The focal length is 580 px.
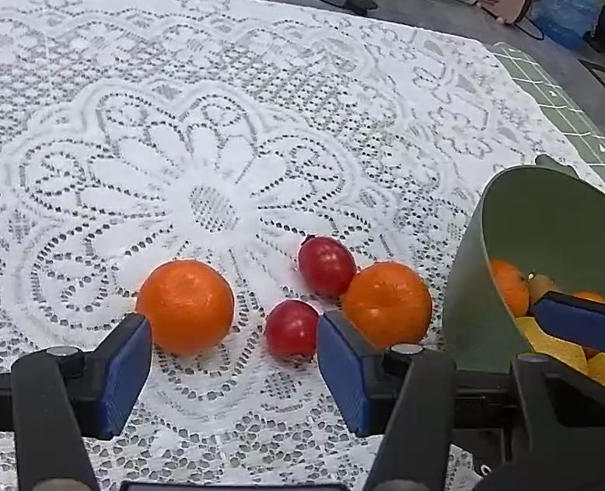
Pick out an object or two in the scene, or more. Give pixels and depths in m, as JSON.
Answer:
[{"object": "green bowl", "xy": [581, 214], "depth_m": 0.368}]

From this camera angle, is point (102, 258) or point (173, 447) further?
point (102, 258)

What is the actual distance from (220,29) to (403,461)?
0.468 metres

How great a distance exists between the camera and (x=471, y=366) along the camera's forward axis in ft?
0.918

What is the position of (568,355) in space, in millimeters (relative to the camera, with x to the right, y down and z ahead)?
(140, 60, 279)

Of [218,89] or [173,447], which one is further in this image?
[218,89]

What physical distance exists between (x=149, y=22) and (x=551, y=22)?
2.370 m

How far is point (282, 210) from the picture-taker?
359 millimetres

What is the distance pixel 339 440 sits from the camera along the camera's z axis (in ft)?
0.887

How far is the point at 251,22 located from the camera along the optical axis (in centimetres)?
50.7

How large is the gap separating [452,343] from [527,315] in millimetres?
79

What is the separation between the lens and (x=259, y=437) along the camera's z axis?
0.257 metres

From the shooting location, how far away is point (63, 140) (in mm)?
328

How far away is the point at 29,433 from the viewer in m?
0.073

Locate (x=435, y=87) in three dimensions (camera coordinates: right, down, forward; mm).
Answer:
(135, -155, 555)

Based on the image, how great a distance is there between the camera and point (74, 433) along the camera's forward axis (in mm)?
75

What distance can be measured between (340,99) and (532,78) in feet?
1.192
